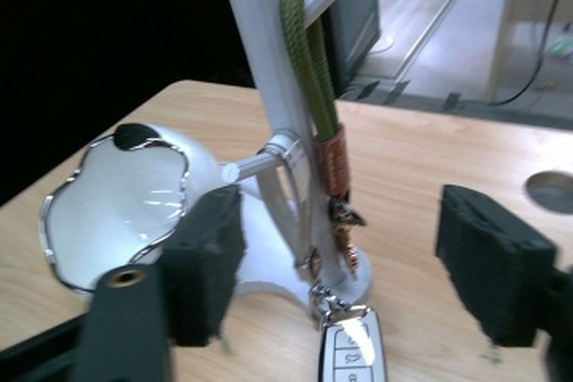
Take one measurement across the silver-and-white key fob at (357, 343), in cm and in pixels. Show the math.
Physical size ~ 3.4 cm
Endpoints: (322, 343), (381, 343)
Size in the image = 381 - 322 = 59 px
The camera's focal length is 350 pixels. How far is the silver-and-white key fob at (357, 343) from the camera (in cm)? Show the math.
Distance from the camera = focal length * physical size / size in the image = 350 * 3.4 / 59 = 20.2 cm
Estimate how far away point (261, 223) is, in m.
0.30
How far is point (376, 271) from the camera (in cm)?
26.4
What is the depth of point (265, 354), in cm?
23.5
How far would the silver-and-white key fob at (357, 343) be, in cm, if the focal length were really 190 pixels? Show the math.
Distance from the camera = focal length * physical size / size in the image = 190 * 3.4 / 59 = 10.9 cm
